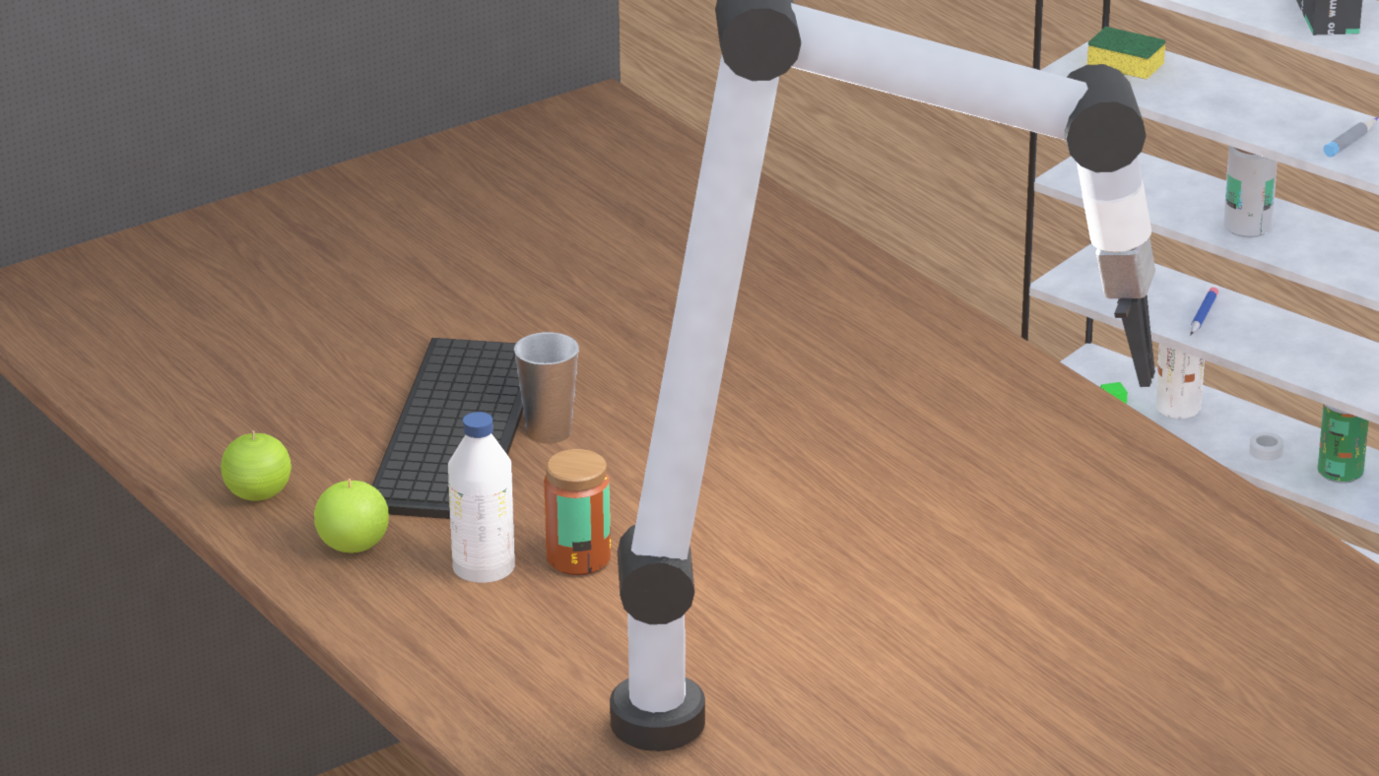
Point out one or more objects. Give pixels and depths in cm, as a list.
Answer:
- keyboard (438, 417): 417.5 cm
- cup (547, 384): 410.9 cm

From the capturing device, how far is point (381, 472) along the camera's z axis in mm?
4081

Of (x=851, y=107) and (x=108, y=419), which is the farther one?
(x=851, y=107)

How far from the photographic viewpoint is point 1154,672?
3.773 m

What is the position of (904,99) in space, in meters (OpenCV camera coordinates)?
(0.393, -0.526, 6.921)

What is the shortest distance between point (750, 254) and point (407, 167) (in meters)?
0.483

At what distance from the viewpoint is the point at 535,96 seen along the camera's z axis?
4.877 m

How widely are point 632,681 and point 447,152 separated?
127.2 cm

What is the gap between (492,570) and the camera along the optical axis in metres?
3.915

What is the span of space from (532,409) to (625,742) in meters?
0.576

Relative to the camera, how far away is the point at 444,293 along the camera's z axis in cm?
444.8

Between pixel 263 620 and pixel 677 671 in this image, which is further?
pixel 263 620

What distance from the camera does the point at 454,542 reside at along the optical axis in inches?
154.10

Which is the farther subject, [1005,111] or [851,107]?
[851,107]

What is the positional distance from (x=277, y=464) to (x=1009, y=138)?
2984mm

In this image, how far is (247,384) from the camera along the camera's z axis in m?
4.271

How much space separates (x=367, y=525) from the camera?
3932 millimetres

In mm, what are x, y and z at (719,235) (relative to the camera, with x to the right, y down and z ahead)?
(27, -136, 3397)
